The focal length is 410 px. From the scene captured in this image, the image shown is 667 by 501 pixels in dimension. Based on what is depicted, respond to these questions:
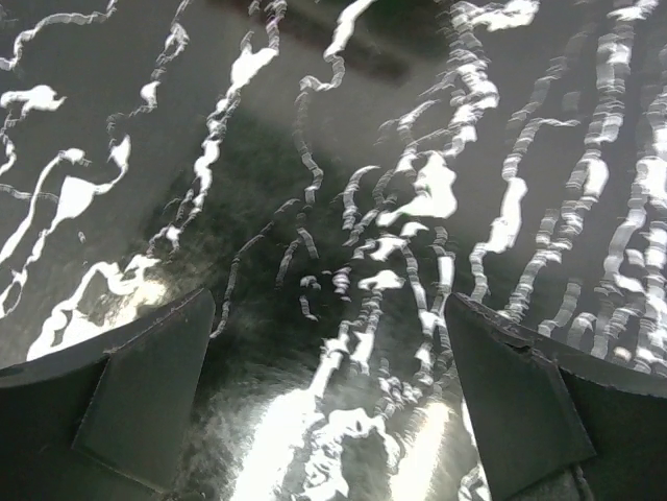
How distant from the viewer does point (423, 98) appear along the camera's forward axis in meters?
0.247

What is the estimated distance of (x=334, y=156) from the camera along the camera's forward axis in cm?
22.6

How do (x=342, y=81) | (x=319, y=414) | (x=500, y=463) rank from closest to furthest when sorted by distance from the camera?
(x=500, y=463), (x=319, y=414), (x=342, y=81)

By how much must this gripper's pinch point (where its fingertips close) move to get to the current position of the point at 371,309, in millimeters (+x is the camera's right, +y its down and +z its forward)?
(22, 11, 74)

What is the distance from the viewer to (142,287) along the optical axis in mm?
191

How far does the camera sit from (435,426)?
0.226m

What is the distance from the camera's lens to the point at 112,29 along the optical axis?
0.654 feet

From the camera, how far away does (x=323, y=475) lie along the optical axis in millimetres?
206

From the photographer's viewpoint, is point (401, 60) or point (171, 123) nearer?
point (171, 123)

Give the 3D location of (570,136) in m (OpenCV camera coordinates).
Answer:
(0.163, -0.082, 0.279)

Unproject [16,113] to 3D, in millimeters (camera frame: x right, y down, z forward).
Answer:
(-145, -64, 183)

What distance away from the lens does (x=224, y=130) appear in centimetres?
21.0

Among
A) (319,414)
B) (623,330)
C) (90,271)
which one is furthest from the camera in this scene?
(623,330)

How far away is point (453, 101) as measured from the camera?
254 mm

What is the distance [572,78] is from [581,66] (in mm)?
14

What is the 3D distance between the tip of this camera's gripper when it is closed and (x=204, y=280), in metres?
0.080

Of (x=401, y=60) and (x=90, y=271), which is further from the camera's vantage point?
(x=401, y=60)

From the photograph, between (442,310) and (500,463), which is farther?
(442,310)

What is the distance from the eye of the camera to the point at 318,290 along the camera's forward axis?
21.5 centimetres

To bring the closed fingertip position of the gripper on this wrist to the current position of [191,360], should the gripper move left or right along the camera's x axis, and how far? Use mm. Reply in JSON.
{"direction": "left", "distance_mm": 43}

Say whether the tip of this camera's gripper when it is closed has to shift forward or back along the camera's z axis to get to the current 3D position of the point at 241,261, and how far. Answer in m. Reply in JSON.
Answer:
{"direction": "forward", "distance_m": 0.056}

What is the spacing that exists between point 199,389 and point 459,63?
0.803 feet

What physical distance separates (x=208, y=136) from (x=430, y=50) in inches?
5.85

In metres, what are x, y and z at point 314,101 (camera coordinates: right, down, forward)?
(-0.012, -0.085, 0.226)

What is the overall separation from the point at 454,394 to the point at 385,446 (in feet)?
0.164

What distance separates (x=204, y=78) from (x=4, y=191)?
10.6 cm

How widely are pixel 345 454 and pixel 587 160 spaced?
0.251 m
